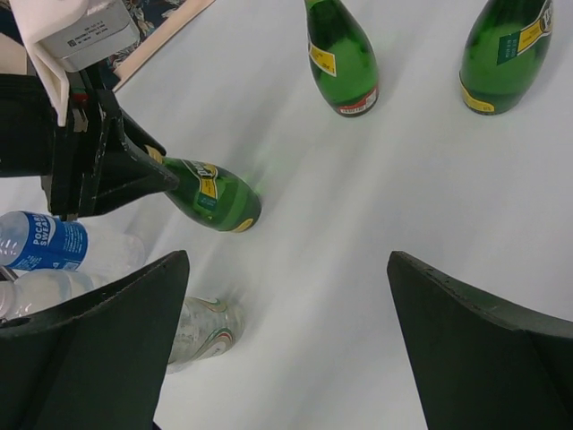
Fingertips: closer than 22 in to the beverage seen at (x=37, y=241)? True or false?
true
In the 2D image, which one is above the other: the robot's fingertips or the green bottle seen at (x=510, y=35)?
the green bottle seen at (x=510, y=35)
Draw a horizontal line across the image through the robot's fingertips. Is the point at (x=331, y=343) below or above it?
below
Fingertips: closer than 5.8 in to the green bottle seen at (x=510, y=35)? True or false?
false
